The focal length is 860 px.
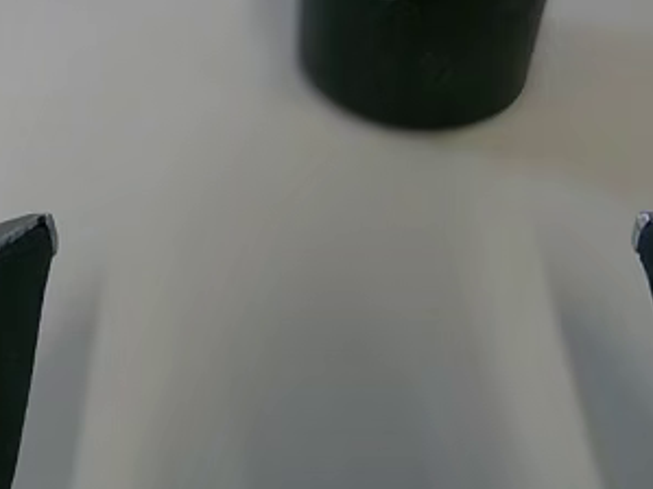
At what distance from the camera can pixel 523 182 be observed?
15.1cm

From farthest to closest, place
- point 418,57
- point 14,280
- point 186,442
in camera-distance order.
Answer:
point 418,57
point 186,442
point 14,280

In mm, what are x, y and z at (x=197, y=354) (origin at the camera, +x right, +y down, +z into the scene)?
(-19, 16, 126)

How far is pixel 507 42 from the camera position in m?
0.15

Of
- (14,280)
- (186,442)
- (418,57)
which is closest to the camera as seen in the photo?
(14,280)

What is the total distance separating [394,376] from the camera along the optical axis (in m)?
0.12

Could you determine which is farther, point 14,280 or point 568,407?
point 568,407

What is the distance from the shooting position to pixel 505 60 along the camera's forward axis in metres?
0.15

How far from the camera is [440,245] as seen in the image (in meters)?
0.14

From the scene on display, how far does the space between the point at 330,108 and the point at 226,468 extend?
76 mm

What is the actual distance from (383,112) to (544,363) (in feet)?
0.18

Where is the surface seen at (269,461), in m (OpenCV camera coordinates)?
(-0.008, 0.028, 0.116)

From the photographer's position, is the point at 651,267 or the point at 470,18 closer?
the point at 651,267

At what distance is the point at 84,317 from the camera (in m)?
0.13

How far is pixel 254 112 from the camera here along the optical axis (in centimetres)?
16.3

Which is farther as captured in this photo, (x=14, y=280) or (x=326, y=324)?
(x=326, y=324)

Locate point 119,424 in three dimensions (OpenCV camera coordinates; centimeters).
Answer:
(-2.8, 2.5, 11.9)

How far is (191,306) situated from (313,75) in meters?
0.06

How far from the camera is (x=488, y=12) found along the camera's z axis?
0.459ft

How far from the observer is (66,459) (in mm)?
115

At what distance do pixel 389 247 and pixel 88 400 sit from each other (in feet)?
0.17

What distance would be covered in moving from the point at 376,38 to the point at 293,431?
67mm
